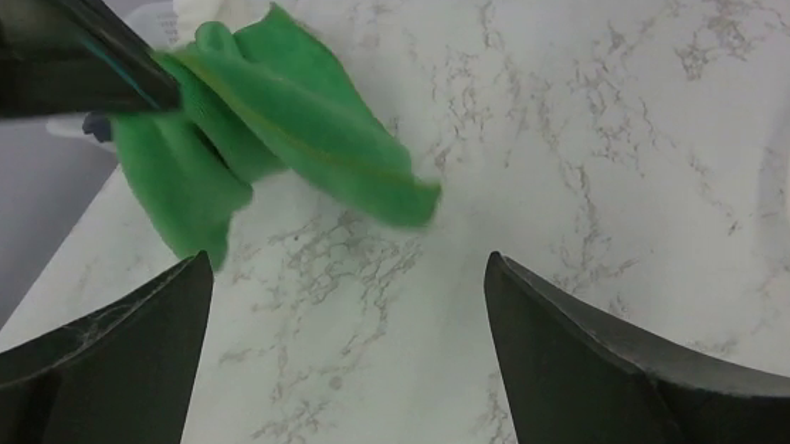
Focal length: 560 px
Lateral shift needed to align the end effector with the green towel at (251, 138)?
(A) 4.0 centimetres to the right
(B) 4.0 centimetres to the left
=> (B) 4.0 centimetres to the left
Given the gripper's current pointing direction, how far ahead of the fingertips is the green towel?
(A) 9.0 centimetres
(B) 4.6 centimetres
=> (A) 9.0 centimetres
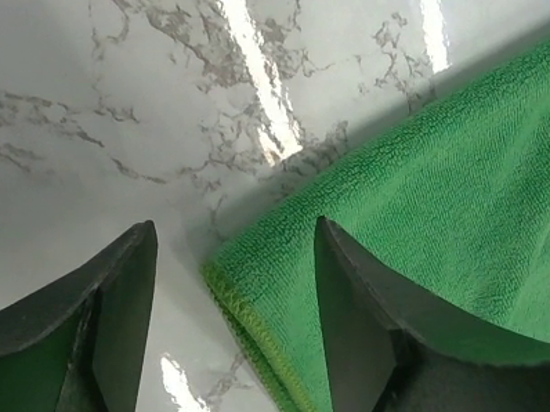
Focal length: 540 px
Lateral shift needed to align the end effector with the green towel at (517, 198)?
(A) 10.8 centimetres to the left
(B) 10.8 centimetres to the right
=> (B) 10.8 centimetres to the right
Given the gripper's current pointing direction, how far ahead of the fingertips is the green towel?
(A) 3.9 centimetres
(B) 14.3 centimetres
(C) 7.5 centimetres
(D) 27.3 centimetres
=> (A) 3.9 centimetres
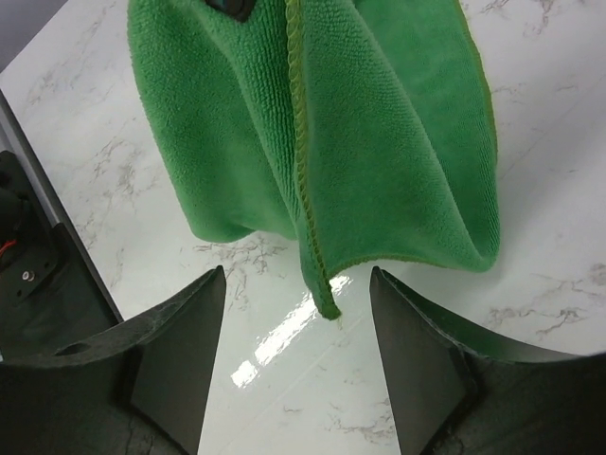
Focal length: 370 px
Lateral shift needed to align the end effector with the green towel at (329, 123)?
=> 1.2 centimetres to the right
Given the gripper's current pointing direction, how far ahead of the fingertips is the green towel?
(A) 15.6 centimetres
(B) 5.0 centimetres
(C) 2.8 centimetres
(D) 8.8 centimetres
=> (C) 2.8 centimetres
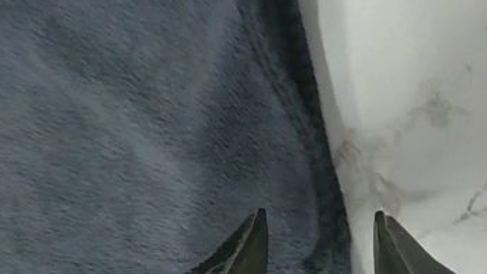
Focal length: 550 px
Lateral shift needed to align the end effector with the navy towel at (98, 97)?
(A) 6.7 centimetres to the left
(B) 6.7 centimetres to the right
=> (A) 6.7 centimetres to the left
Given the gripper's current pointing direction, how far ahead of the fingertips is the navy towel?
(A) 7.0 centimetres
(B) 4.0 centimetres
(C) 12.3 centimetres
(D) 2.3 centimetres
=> (B) 4.0 centimetres
